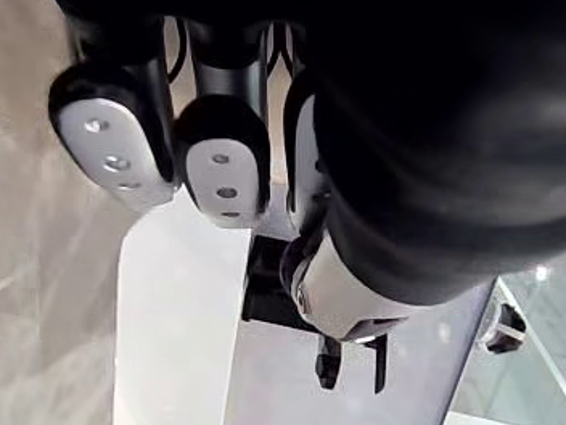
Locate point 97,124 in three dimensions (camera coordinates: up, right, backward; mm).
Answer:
(17, -37, -99)

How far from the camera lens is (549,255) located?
68 millimetres

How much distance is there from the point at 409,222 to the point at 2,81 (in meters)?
0.095

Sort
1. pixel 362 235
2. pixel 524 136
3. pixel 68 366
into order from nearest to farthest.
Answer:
1. pixel 524 136
2. pixel 362 235
3. pixel 68 366

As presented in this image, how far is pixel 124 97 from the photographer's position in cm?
9.5

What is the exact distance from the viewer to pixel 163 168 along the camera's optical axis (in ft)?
0.372

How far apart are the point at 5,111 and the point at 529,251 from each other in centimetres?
11.2

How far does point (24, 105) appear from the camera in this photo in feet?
0.389

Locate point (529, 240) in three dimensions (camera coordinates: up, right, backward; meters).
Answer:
(-0.004, 0.034, -0.066)

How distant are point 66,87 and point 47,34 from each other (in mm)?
31

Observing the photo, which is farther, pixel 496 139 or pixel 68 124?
pixel 68 124

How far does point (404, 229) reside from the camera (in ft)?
0.231

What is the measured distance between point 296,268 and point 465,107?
0.253 ft

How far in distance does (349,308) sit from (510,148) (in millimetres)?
61

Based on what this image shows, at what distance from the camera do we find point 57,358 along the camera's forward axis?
0.159 meters

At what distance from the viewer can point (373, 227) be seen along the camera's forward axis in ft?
0.242

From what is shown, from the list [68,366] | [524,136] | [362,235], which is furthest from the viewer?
[68,366]

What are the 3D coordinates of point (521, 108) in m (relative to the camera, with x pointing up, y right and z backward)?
(0.011, 0.025, -0.051)

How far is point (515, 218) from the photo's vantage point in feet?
0.209

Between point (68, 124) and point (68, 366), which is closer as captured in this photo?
point (68, 124)

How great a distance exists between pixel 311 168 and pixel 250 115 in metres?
0.016

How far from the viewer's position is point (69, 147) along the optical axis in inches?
4.22

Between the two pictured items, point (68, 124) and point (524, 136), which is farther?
point (68, 124)
